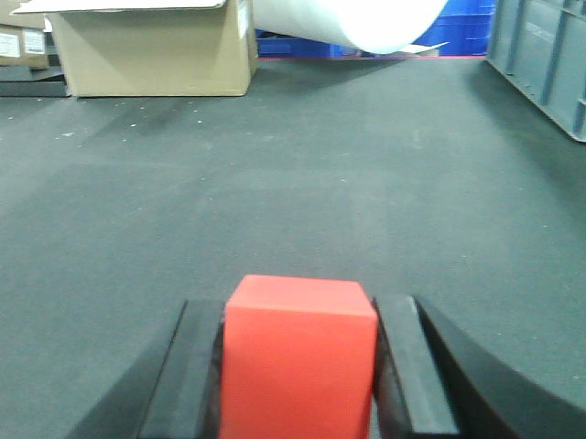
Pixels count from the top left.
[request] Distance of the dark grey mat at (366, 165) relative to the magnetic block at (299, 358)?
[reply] around 706 millimeters
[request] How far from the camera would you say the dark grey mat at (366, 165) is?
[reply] around 782 millimeters
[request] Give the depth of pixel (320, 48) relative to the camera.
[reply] around 1391 millimeters
